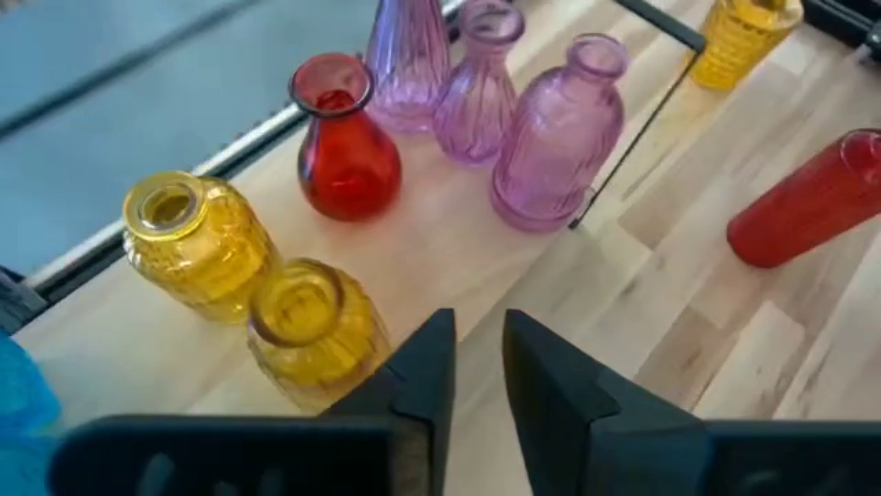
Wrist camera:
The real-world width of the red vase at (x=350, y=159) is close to 0.047 m.
